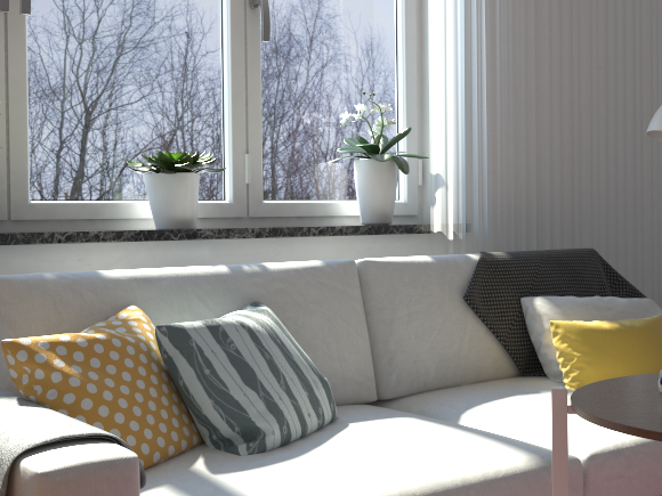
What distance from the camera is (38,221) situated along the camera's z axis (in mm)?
2909

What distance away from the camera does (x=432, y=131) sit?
3373 mm

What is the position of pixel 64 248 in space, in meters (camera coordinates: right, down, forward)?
(-0.70, 0.00, 2.72)

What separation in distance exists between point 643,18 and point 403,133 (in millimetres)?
1281

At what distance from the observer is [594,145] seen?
3825 millimetres

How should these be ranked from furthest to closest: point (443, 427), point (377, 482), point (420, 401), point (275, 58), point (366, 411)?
1. point (275, 58)
2. point (420, 401)
3. point (366, 411)
4. point (443, 427)
5. point (377, 482)

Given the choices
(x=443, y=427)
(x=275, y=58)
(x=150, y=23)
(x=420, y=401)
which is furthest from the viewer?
(x=275, y=58)

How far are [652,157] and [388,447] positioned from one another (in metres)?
2.30

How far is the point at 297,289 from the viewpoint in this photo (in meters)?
2.72

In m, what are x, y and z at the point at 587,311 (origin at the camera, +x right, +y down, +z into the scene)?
(0.79, 0.20, 3.08)

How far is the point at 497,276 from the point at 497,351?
0.24 meters

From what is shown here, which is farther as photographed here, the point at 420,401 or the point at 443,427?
the point at 420,401

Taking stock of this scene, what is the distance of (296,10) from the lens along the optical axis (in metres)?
3.43

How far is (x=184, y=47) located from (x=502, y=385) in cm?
143

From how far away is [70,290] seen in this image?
2.38 meters

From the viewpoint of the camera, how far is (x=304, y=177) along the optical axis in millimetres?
3459

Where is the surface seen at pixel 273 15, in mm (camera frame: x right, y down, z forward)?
(-191, -777, 3376)

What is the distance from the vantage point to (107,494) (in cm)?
159

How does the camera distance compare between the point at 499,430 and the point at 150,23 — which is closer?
the point at 499,430

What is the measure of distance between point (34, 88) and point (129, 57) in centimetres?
31

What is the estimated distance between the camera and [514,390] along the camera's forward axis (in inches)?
112

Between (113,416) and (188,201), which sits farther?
(188,201)

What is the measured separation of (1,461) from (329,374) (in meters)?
1.19
